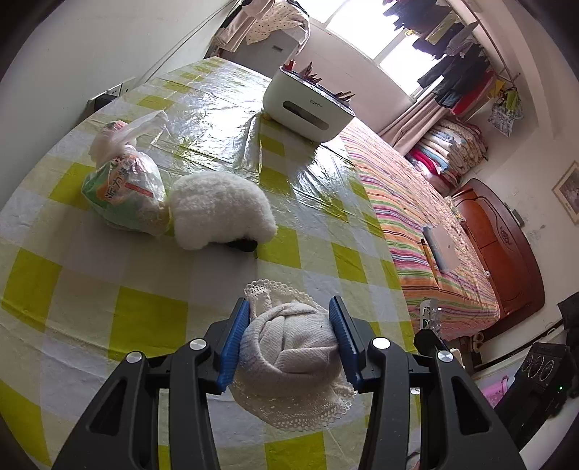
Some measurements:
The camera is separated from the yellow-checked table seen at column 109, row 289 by 12.0 centimeters.
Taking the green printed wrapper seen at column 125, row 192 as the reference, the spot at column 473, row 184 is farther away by 178.8 centimeters.
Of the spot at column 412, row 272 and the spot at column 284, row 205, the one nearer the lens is the spot at column 284, row 205.
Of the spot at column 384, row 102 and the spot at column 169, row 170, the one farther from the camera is the spot at column 384, row 102.
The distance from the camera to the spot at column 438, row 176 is 207.8 centimeters.
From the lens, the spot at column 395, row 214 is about 52.0 centimeters away.
